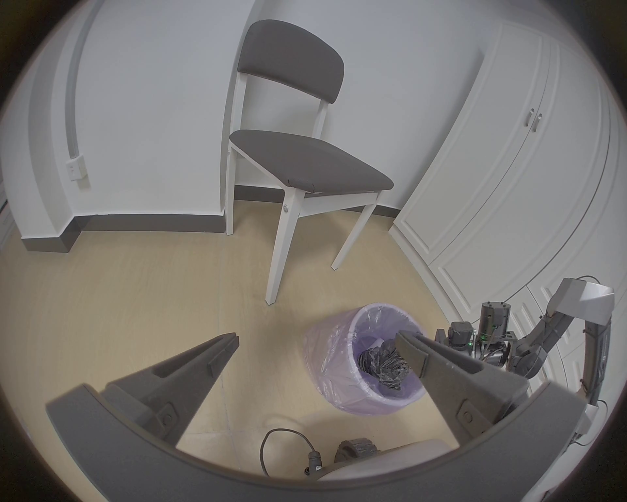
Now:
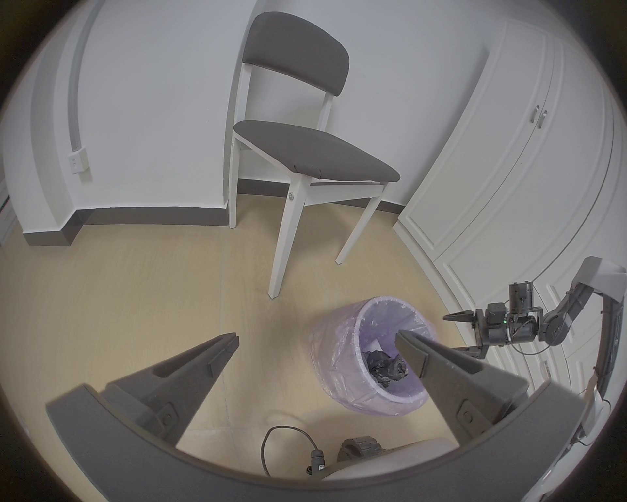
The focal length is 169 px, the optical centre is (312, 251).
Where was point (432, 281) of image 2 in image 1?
[427, 284]
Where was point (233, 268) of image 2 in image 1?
[230, 274]
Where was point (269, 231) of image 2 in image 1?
[266, 237]
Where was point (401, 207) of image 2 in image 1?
[396, 211]
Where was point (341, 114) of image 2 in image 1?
[336, 120]
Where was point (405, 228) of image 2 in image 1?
[401, 233]
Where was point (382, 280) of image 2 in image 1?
[377, 285]
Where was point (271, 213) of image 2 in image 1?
[268, 219]
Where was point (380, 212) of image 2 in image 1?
[376, 216]
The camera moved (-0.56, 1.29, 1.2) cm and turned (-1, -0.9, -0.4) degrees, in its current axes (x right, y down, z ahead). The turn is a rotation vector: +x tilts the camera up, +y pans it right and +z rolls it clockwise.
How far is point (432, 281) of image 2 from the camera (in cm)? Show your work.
In image 1: (427, 284)
Lens distortion: too large to triangulate
Depth by eye ≈ 85.0 cm
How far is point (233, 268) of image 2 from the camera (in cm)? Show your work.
In image 1: (230, 274)
Lens distortion: small
Without the rotation = (230, 274) rotated by (1, 0.9, 0.4) degrees = (233, 270)
Parallax in y = 270 − 268 = 2 px, too small to triangulate
Depth by eye ≈ 56.1 cm
